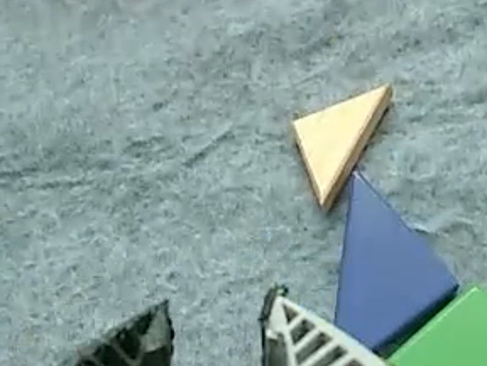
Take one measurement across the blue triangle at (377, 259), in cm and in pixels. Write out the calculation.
True span ≈ 3.1 cm
Opposite edges: (336, 301), (410, 227)
Span in the image = √((410 - 336)² + (301 - 227)²) = 105 px
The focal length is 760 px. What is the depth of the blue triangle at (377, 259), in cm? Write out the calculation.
Distance = focal length × true span / span in the image = 760 × 3.1 / 105 = 22.4 cm
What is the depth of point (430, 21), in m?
0.256
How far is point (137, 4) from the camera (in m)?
0.297
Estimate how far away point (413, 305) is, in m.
0.217
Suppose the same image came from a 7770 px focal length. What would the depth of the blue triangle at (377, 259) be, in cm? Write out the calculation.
Distance = focal length × true span / span in the image = 7770 × 3.1 / 105 = 229.4 cm
